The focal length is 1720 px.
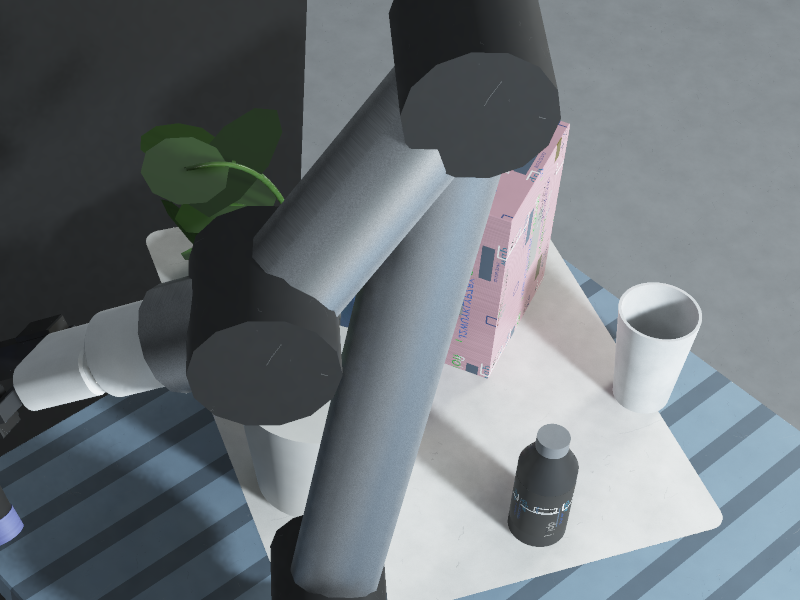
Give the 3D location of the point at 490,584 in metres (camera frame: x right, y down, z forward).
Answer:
(0.081, 0.255, 1.546)

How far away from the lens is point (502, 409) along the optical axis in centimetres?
169.9

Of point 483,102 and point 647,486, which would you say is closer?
point 483,102

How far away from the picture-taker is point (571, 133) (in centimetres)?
325.4

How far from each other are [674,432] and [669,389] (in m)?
0.043

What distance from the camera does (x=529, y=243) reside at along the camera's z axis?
66.71 inches

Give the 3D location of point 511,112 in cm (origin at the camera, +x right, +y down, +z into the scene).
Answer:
(6.4, -10.8, 98.8)

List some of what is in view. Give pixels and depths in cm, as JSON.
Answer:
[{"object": "cup", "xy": [647, 357], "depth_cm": 164.1}]

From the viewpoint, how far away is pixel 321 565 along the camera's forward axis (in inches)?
51.66

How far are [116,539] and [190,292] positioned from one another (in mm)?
560

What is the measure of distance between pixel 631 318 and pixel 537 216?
136 mm

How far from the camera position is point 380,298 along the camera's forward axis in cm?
112.2

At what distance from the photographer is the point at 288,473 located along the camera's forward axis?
152.6cm

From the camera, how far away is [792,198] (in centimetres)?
316.1

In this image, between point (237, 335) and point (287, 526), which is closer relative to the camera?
point (237, 335)

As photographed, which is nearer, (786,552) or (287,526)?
(287,526)

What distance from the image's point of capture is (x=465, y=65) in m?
0.963

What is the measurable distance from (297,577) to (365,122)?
1.527 feet
